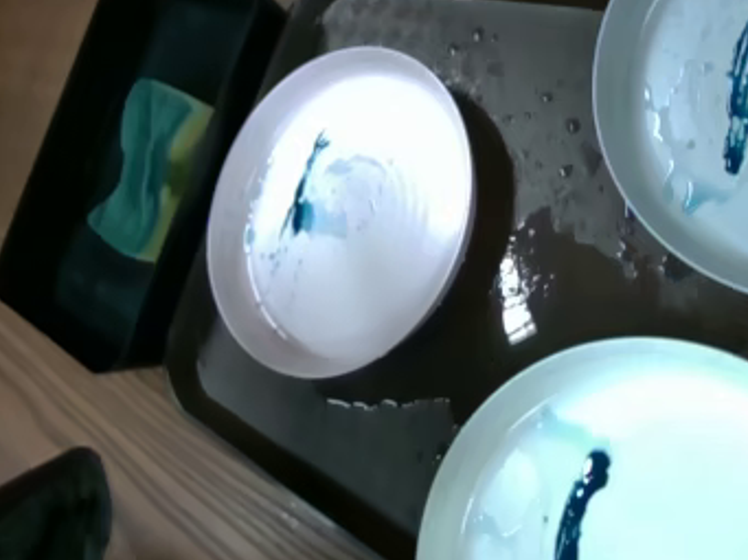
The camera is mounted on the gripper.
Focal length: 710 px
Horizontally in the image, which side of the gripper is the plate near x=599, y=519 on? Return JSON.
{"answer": "right"}
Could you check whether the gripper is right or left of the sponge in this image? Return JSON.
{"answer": "right"}
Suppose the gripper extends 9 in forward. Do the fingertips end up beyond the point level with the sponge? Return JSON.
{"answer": false}
